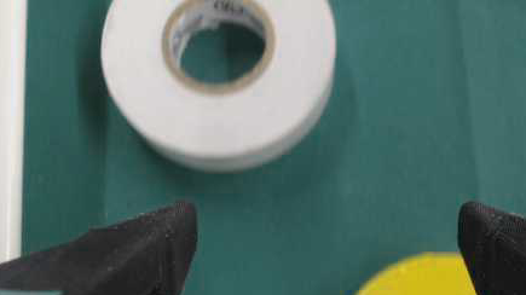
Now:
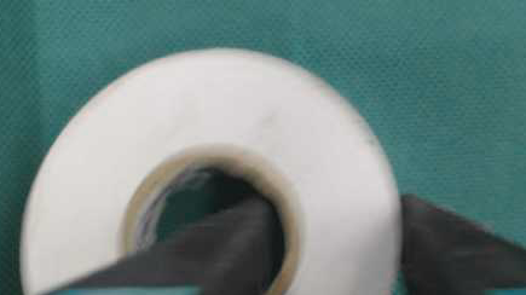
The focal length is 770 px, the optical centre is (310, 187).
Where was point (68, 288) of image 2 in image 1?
on the gripper
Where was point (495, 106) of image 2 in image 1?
out of view
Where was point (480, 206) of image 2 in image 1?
[390, 44]
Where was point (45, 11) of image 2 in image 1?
out of view
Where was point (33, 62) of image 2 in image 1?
out of view
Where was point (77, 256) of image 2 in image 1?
[135, 52]
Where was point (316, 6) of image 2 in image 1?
out of view
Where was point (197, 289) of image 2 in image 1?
on the gripper
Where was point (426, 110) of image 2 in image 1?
out of view
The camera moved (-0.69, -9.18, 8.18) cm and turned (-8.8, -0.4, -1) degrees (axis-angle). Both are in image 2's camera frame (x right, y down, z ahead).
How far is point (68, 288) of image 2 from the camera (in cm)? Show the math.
Match in image 1: it moves with the camera, so can't triangulate
Estimated depth ≈ 10.6 cm
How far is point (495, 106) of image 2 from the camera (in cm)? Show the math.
Match in image 1: out of view, so can't triangulate
Estimated depth ≈ 17.1 cm
